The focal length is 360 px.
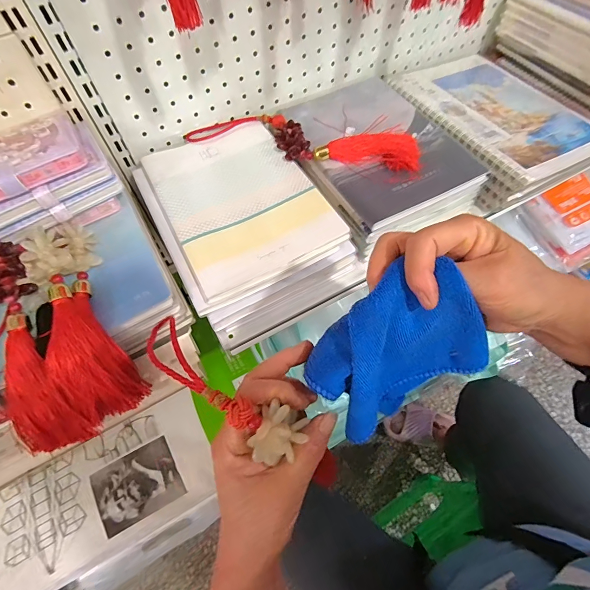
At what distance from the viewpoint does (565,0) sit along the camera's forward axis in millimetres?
558

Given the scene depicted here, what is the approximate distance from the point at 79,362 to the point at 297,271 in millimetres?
233

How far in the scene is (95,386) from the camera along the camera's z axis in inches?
13.17

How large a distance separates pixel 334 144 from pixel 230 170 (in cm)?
13.9

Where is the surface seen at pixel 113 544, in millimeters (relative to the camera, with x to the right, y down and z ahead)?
(-228, 315, 457)

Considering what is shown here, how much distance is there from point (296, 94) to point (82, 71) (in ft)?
0.943

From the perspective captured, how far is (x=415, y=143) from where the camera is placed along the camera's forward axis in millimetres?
481

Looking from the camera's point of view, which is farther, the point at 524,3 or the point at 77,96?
the point at 524,3

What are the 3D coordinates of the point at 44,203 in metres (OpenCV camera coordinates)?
(-0.255, -0.093, 0.370)

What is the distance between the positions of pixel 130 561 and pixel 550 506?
58.8 cm

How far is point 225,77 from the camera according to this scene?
18.96 inches

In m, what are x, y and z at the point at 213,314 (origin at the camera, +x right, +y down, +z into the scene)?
(-0.091, 0.022, 0.406)

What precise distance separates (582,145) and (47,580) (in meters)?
0.882

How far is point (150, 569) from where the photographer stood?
0.921 metres

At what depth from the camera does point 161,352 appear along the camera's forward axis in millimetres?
386

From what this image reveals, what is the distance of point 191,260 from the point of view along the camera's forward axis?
0.405 m

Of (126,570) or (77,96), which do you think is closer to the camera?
(77,96)

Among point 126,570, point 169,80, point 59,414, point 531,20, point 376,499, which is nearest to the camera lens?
point 59,414

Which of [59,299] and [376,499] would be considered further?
[376,499]

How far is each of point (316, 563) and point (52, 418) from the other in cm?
39.5

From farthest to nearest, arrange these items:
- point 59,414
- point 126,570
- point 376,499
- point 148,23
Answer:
point 376,499 > point 126,570 > point 148,23 > point 59,414

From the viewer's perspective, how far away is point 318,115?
1.745ft

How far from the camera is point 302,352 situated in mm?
275
